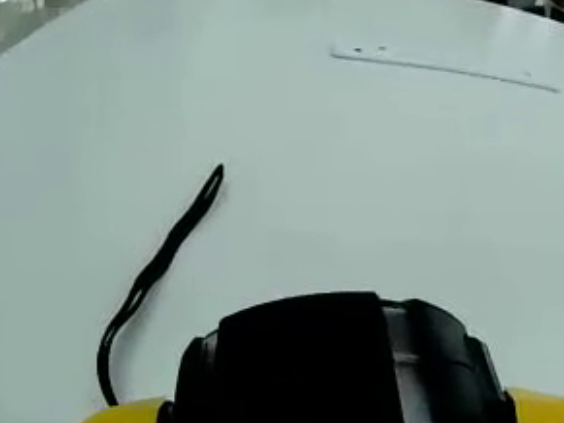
Operator: Is the tape measure case at (340, 387) farther from the camera than the point at (460, 148), or is it the other way around?
Robot: the point at (460, 148)
Operator: What's the distance to the point at (481, 330) from the camera position, in inches? Round it.
Robot: ~7 inches
Operator: What is the depth value of the point at (427, 193), in inches? Round it.
Robot: ~10 inches
Operator: What's farther from the viewpoint: the point at (45, 282) or the point at (406, 2)?
Robot: the point at (406, 2)
